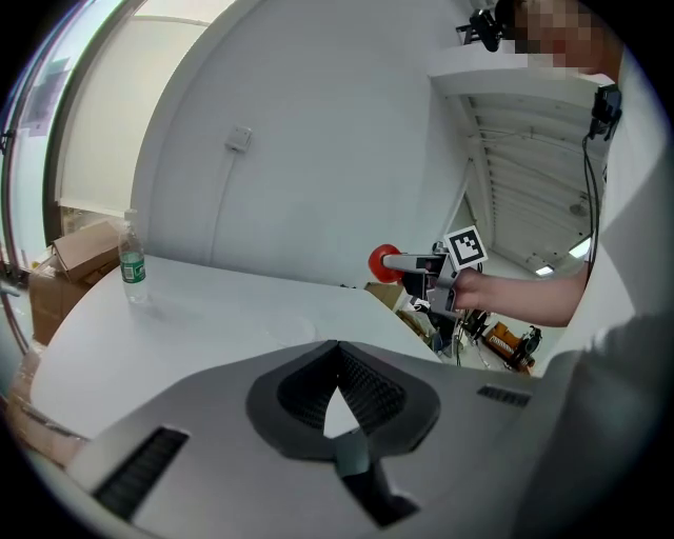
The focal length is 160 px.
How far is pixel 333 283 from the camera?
3.336ft

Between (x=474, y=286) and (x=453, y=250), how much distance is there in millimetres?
75

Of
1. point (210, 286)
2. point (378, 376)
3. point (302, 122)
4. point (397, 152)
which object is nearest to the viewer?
point (378, 376)

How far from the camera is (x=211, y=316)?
339 millimetres

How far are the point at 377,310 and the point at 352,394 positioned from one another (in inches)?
27.79

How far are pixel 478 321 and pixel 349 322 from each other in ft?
18.17

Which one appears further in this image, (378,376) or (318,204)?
(318,204)

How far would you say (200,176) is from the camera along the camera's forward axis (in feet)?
1.38

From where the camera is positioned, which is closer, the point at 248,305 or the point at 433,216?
the point at 248,305

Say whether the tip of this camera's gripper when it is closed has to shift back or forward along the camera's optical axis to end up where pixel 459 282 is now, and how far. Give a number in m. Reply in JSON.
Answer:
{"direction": "forward", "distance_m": 0.117}

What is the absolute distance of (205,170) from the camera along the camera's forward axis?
42.2cm

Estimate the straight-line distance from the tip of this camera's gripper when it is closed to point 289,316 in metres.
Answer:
0.41

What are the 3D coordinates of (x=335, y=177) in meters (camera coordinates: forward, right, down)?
(0.701, -0.010, -0.437)

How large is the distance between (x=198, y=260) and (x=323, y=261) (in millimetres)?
620

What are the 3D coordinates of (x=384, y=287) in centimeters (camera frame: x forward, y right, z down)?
(134.2, 41.2, 17.1)

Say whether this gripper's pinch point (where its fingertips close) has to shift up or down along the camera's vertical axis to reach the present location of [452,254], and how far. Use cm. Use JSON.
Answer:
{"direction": "up", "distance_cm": 7.6}

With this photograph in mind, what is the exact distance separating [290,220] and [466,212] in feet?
10.09

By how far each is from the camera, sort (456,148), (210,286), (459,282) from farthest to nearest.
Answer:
1. (456,148)
2. (210,286)
3. (459,282)

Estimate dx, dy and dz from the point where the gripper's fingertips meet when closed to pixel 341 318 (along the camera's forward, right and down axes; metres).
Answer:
(0.468, 0.008, 0.135)

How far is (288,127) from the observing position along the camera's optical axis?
1.620 ft

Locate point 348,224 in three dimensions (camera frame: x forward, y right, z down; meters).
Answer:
(0.867, 0.059, -0.244)

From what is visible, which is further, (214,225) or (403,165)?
(403,165)

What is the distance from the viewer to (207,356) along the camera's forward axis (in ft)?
0.81

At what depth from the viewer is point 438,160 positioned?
1.02 m

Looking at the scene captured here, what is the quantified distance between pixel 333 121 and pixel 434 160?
92.0cm

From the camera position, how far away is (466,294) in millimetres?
230

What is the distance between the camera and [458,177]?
1.32 metres
